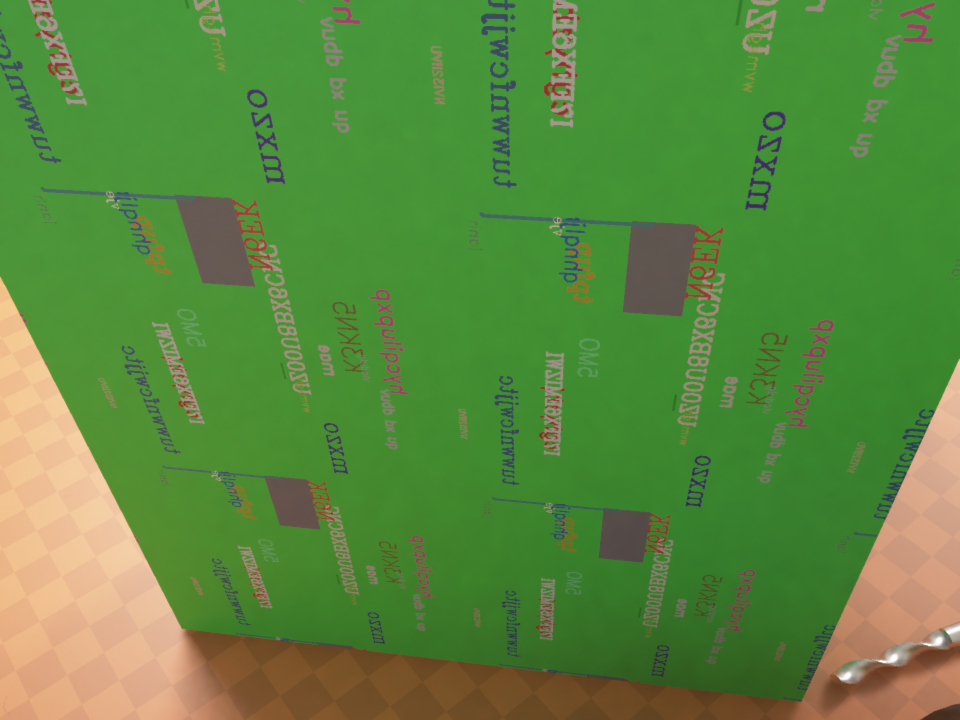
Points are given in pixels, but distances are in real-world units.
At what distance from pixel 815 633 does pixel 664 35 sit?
7.38 inches

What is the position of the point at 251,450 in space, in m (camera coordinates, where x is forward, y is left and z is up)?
(0.245, 0.060, -0.024)

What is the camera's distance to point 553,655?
29.9cm

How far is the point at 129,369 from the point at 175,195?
5.9cm

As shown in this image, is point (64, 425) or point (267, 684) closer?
point (267, 684)

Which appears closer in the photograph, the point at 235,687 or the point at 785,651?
the point at 785,651

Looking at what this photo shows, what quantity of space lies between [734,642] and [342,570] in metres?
0.118

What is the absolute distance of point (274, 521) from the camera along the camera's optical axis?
0.877 feet

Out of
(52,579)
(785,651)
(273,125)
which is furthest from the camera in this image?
(52,579)

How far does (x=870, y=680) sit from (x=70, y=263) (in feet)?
0.876

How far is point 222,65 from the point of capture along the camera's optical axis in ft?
0.543

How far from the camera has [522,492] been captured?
0.790 feet

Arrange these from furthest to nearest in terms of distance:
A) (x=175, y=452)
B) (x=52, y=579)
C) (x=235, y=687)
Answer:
(x=52, y=579) → (x=235, y=687) → (x=175, y=452)

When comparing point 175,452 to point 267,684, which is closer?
point 175,452

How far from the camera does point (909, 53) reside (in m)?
0.147

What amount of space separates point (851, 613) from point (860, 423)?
142mm

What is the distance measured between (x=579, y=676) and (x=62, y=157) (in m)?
0.220

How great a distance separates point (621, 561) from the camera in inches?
10.10

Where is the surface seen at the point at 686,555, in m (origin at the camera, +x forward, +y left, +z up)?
(0.250, -0.055, -0.052)

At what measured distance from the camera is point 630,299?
0.624 feet

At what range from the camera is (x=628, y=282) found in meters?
0.187

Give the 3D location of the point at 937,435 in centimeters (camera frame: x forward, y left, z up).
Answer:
(37.3, -18.2, -3.0)

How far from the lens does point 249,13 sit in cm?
15.8
